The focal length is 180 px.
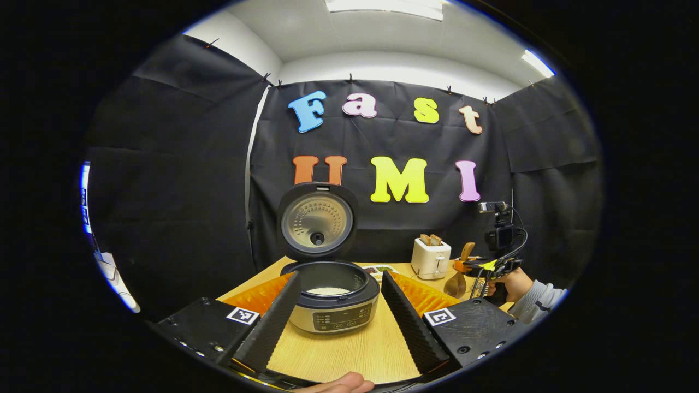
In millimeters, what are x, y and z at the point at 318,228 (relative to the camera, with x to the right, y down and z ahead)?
(-88, 90, 471)

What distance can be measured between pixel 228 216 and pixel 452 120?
1523 mm

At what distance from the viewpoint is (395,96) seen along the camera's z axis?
0.920 m

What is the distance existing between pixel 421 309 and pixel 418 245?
2.177 ft

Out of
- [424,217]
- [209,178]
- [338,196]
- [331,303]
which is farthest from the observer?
[424,217]

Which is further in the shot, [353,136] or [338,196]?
[353,136]

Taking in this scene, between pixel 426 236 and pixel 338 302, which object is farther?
pixel 426 236

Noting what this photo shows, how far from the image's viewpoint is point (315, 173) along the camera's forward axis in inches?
36.87

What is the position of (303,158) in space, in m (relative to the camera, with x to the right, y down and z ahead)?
(-0.264, -0.267, 0.943)

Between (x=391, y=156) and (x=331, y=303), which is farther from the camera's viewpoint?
(x=391, y=156)

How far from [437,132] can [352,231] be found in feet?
2.924

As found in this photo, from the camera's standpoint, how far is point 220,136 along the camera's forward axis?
2.259 ft

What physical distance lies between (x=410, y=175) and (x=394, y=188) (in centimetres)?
12.7

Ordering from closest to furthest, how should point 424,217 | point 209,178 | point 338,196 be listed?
point 338,196 < point 209,178 < point 424,217

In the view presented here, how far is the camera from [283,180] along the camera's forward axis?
93.7cm

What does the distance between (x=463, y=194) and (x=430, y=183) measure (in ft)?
0.720

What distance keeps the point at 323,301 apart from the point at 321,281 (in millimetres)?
190

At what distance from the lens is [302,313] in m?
0.259

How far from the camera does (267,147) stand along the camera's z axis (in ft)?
3.066

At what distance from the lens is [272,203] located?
92.7 centimetres

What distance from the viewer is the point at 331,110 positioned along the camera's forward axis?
0.946 metres

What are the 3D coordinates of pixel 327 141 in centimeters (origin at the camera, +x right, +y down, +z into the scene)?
(-12.9, -38.6, 95.0)

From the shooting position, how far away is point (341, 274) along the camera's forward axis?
1.508 feet
